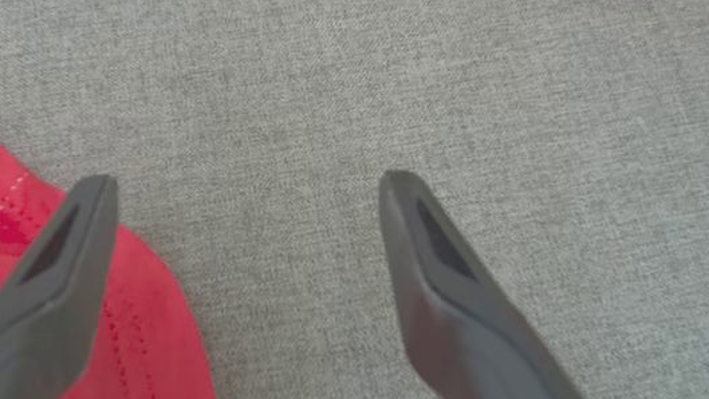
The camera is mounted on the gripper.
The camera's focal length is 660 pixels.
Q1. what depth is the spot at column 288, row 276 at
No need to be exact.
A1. about 0.16 meters

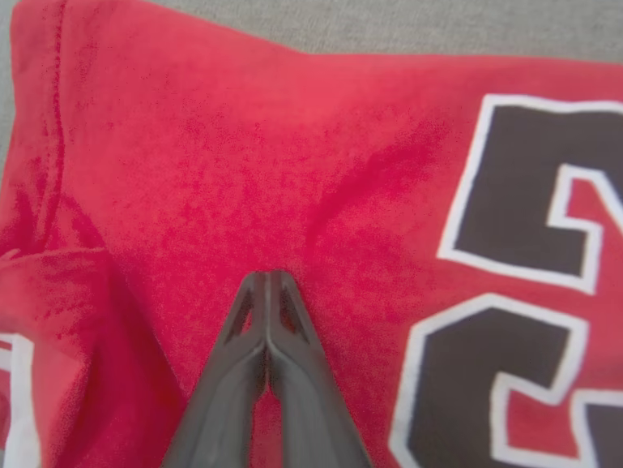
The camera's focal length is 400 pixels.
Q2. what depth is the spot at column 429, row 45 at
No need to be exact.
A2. about 0.15 meters

